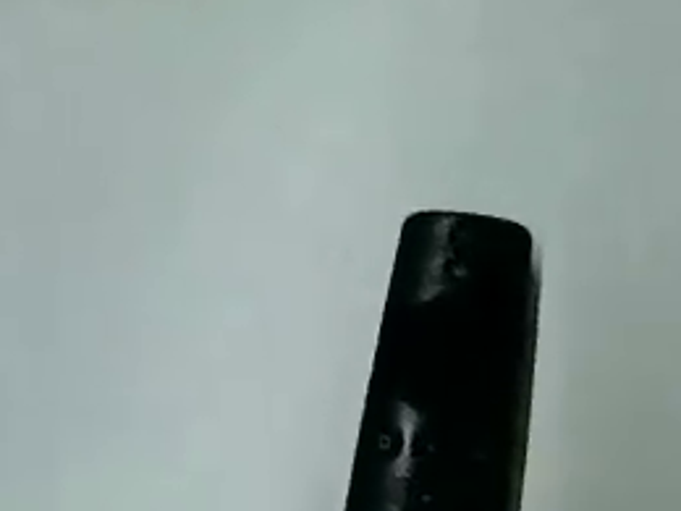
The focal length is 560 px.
Q1. What's the distance from my viewpoint to the white table at 82,294 (cm)? No need to be exact. Leave out the unit.
A1. 18

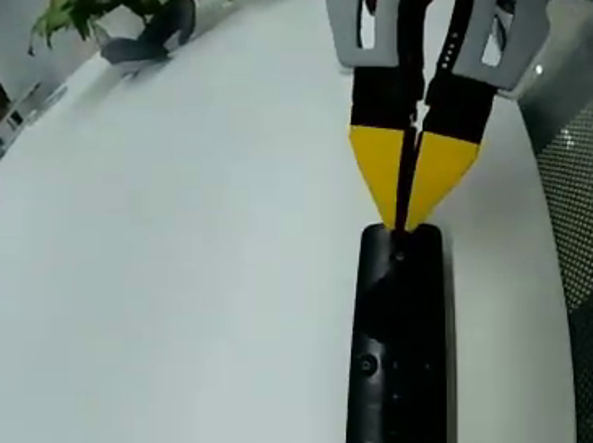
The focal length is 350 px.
Q2. What's the distance from my viewpoint to the single black remote control at 395,391 (cm)? No need to be exact. Leave out the unit.
A2. 11

